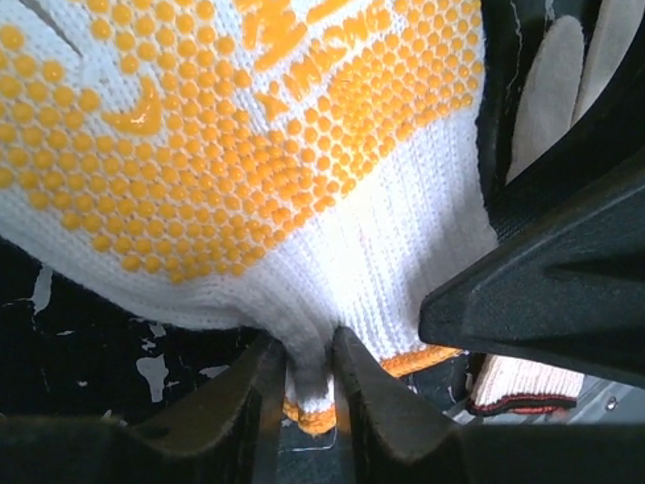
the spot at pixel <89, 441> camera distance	3.2cm
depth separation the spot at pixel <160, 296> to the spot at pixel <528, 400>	11.8cm
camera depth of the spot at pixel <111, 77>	9.3cm
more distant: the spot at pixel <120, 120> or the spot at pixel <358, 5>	the spot at pixel <358, 5>
